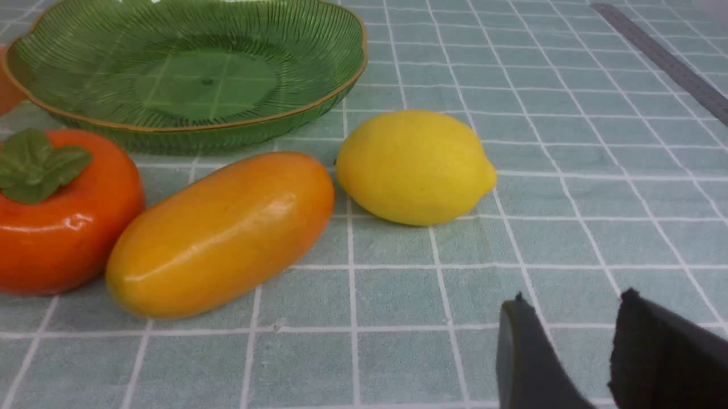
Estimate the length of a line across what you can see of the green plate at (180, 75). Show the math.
Physical size ≈ 21.8 cm
Edges: (8, 76), (359, 76)
Apparent size = 359 - 8 = 351 px
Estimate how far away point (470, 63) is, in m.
0.457
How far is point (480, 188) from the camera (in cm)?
27.9
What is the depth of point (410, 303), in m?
0.262
